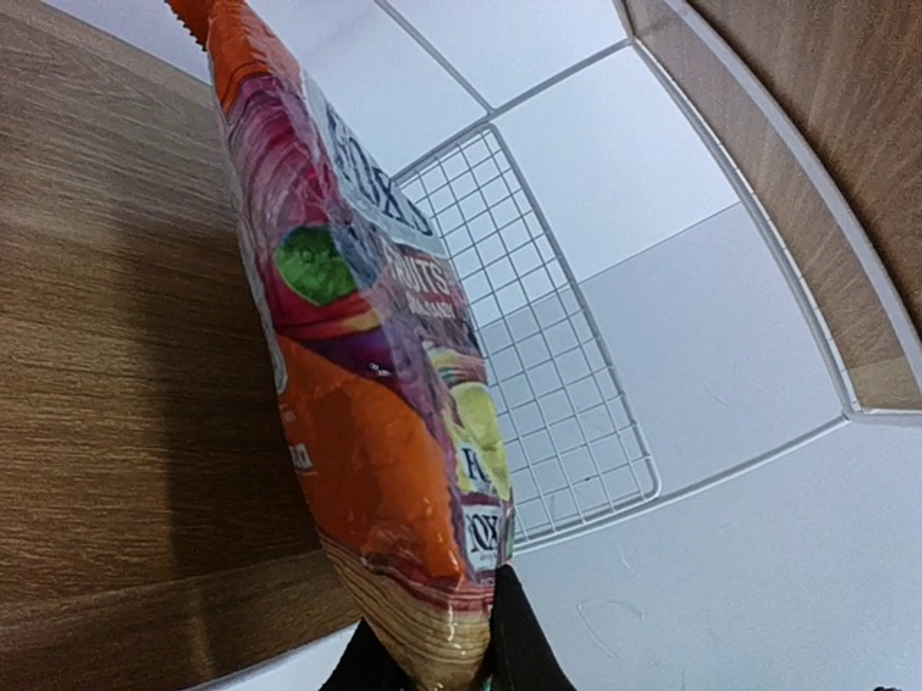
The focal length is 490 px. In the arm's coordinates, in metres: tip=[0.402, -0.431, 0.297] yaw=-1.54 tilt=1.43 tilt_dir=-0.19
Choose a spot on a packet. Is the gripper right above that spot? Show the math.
Packet: at (385, 403)
Where the gripper would land: (321, 611)
Error right in the image ≈ -0.048 m (measured parallel to the ground, though from here the point appears right of the landing spot)
Error up in the image ≈ 0.007 m
Image right, in the arm's axes = (cos(yaw), sin(yaw)) = (cos(-1.54), sin(-1.54)) = (0.031, -1.000)
Image up, in the arm's axes = (-sin(yaw), cos(yaw)) = (1.000, 0.031)
Move = error right * image right + error up * image up = -0.048 * (0.031, -1.000) + 0.007 * (1.000, 0.031) = (0.006, 0.048) m
New position = tip + move = (0.402, -0.431) + (0.006, 0.048) = (0.408, -0.383) m
Length of the move = sqrt(0.006^2 + 0.048^2) = 0.048 m
Lined up (within 0.02 m)? 0.048 >= 0.02, so no
